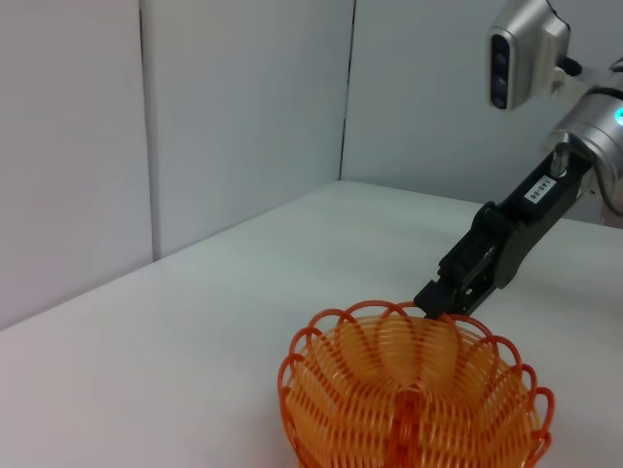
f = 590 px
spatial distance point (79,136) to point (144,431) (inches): 9
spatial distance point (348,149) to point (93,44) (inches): 19
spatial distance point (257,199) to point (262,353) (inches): 12
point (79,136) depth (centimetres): 44
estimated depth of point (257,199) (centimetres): 68
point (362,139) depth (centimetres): 85
